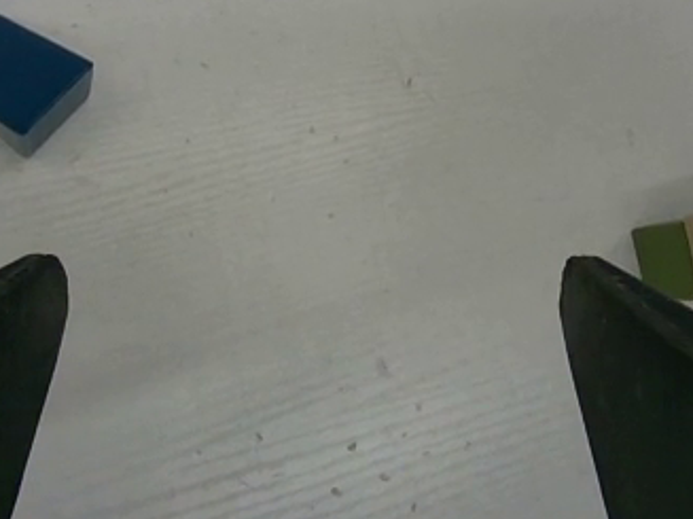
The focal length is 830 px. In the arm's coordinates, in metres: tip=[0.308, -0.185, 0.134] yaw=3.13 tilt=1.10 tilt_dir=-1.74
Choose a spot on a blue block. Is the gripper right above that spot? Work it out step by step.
Blue block: at (24, 85)
Spot straight below the gripper: (196, 342)
Error right in the image: about -0.059 m
Error up in the image: about 0.071 m
Image right, in the arm's axes = (cos(yaw), sin(yaw)) = (cos(3.13), sin(3.13)) = (-1.000, 0.012)
Image up, in the arm's axes = (-sin(yaw), cos(yaw)) = (-0.012, -1.000)
Move = error right * image right + error up * image up = -0.059 * (-1.000, 0.012) + 0.071 * (-0.012, -1.000) = (0.058, -0.072) m
New position = tip + move = (0.308, -0.185) + (0.058, -0.072) = (0.366, -0.257) m
Distance to move = sqrt(0.058^2 + (-0.072)^2) = 0.092 m
Lined up (within 0.02 m)? 0.092 >= 0.02, so no
